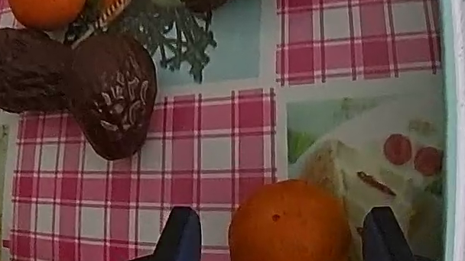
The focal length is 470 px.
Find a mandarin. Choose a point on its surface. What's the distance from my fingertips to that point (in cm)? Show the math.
Where the fingertips would meet: at (280, 228), depth ~ 12.9 cm
Mandarin: at (289, 240), depth ~ 12.1 cm
Ahead = object depth - fingertip depth = 12.1 - 12.9 = -0.8 cm
Right of the fingertips ~ 0.2 cm
Down from the fingertips ~ 0.1 cm
Straight-line distance = sqrt(ahead**2 + right**2 + down**2) = sqrt((-0.8)**2 + 0.2**2 + 0.1**2) = 0.8 cm
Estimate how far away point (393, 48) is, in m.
0.157
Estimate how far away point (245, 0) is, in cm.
17.7
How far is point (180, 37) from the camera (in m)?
0.181
